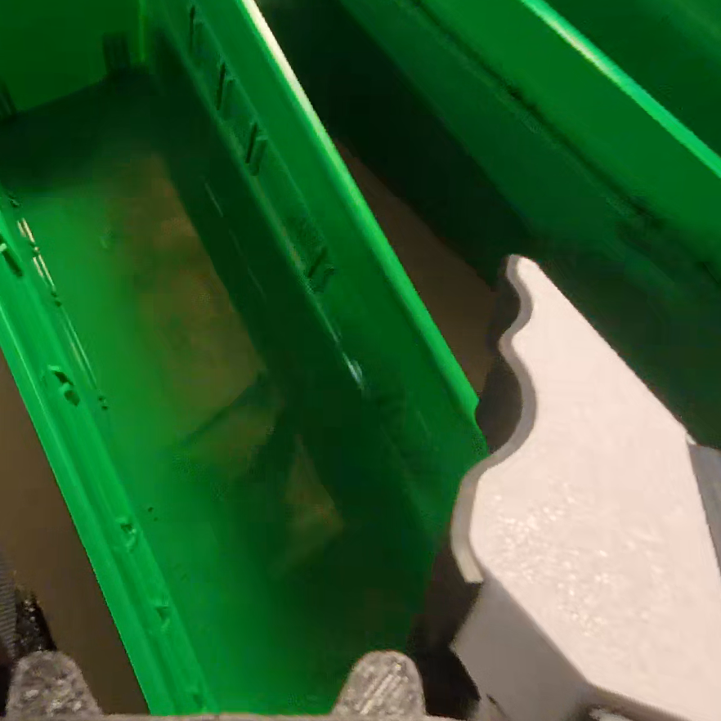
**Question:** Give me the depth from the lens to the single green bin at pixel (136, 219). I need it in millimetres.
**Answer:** 259mm

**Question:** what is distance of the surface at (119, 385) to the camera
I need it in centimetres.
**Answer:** 24.7cm

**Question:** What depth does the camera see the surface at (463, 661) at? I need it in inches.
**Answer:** 3.2in

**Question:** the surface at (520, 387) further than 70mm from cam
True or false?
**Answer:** true

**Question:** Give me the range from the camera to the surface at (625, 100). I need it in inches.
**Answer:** 6.9in

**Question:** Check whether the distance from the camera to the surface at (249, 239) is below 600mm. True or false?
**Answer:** true

